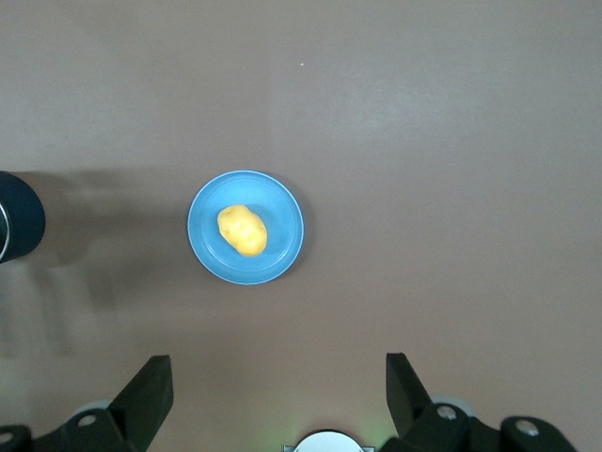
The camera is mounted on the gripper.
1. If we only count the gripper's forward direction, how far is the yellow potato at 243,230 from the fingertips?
About 413 millimetres, forward only.
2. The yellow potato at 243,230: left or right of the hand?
I'd say left.
